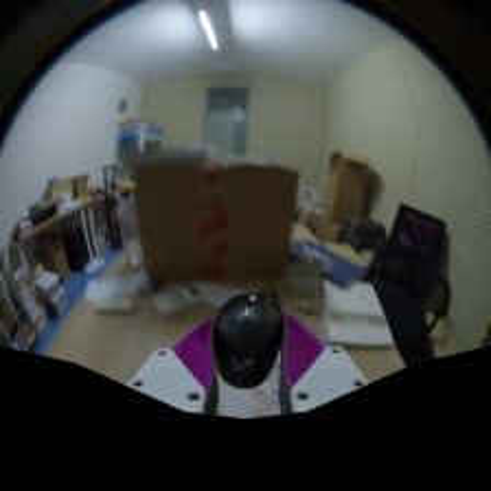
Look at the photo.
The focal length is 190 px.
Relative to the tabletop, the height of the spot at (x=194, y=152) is 0.35 m.
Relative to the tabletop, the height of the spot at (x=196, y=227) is 0.16 m.
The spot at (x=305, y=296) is 0.00 m above the tabletop.
